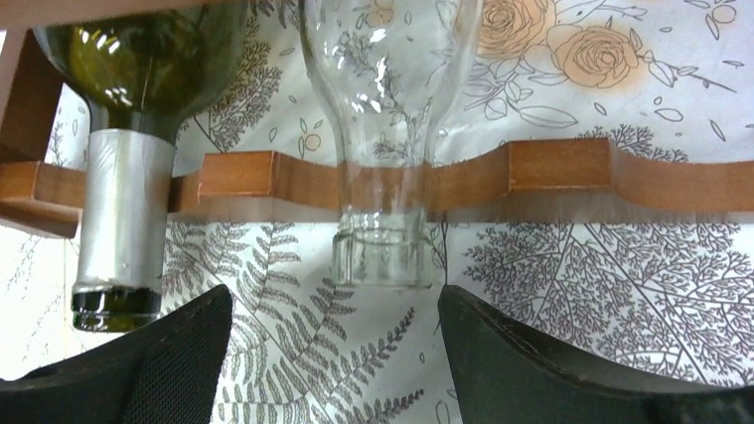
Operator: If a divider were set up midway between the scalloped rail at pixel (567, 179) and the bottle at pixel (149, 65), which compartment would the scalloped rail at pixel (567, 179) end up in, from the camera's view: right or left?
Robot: right
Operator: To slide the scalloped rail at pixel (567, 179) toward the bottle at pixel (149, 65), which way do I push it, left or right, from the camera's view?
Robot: left
